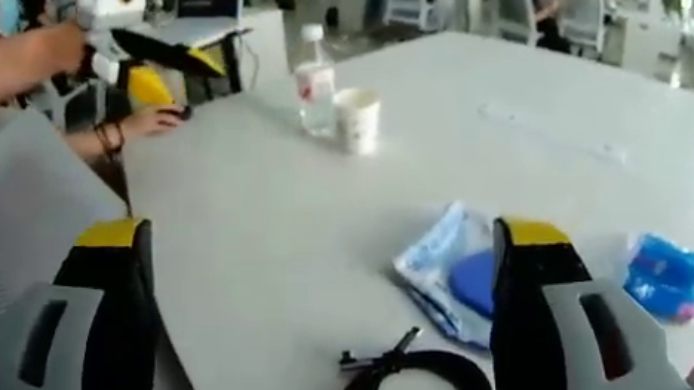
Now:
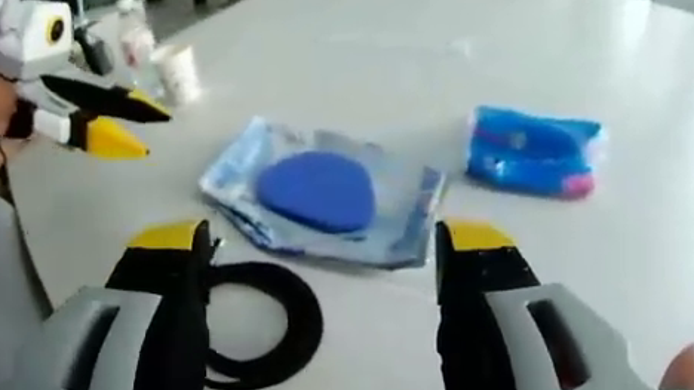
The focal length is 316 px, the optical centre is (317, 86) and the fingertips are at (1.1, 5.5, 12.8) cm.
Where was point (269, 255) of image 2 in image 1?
[457, 347]
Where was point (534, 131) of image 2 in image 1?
[673, 261]
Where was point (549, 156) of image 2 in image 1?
[674, 284]
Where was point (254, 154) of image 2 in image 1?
[449, 241]
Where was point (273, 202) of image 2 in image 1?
[465, 294]
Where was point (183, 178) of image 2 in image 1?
[367, 247]
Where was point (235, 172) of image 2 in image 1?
[430, 257]
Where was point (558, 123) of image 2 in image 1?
[691, 258]
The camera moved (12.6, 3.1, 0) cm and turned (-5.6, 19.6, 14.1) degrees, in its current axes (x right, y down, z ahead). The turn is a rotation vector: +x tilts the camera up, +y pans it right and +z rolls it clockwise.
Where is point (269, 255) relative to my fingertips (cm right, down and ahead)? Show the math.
Match in image 1: (457, 347)
Lens distortion: too large to triangulate
Depth by eye ≈ 21.9 cm
Right of the camera ≈ -3.8 cm
Down from the camera ≈ 13.3 cm
From the fingertips = (right, down, depth) - fingertips = (-3.8, 13.3, 21.9) - (1.1, 5.5, 12.8) = (-4.9, 7.8, 9.1) cm
Between the fingers? no
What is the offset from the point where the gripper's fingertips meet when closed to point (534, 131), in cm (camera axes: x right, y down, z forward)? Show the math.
Match in image 1: (673, 261)
Lens distortion: too large to triangulate
Depth by eye ≈ 23.3 cm
Right of the camera ≈ 19.5 cm
Down from the camera ≈ 4.1 cm
From the fingertips = (right, down, depth) - fingertips = (19.5, 4.1, 23.3) - (1.1, 5.5, 12.8) = (18.4, -1.4, 10.5) cm
Between the fingers? no
